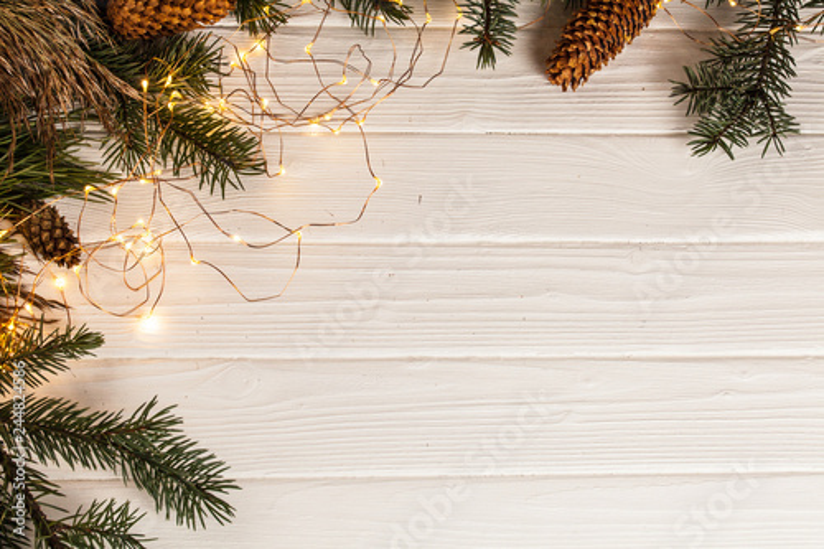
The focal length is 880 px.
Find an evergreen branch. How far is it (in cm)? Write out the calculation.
Location: (178, 114)
Endpoints: (127, 43), (233, 187)
Span in pixels = sqrt((233 - 127)^2 + (187 - 43)^2) = 179 px
Actual span ≈ 13.8 cm
Distance from the camera = focal length * actual span / span in pixels = 880 * 13.8 / 179 = 67.8 cm
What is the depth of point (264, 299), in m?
0.71
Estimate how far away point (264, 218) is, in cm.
71.3
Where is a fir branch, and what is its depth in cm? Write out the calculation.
Location: (134, 454)
Endpoints: (2, 406), (233, 508)
Span in pixels = sqrt((233 - 2)^2 + (508 - 406)^2) = 253 px
Actual span ≈ 19.2 cm
Distance from the camera = focal length * actual span / span in pixels = 880 * 19.2 / 253 = 66.8 cm
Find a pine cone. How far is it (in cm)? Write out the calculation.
Location: (50, 234)
Endpoints: (28, 206), (74, 264)
Span in pixels = sqrt((74 - 28)^2 + (264 - 206)^2) = 74 px
Actual span ≈ 5.7 cm
Distance from the camera = focal length * actual span / span in pixels = 880 * 5.7 / 74 = 67.8 cm
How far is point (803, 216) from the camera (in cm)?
72.8
